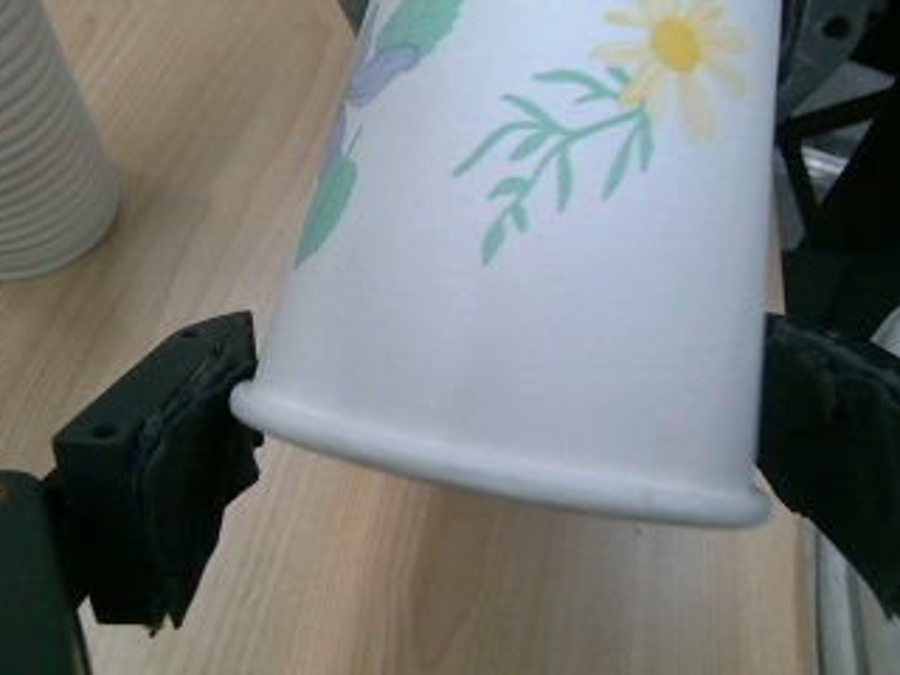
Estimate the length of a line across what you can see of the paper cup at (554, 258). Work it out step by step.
True size ≈ 5.6 cm
Endpoints: (300, 252), (764, 263)
Apparent size = √((764 − 300)² + (263 − 252)²) = 464 px
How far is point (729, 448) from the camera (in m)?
0.067
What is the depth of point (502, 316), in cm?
6.3
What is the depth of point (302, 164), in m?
0.270
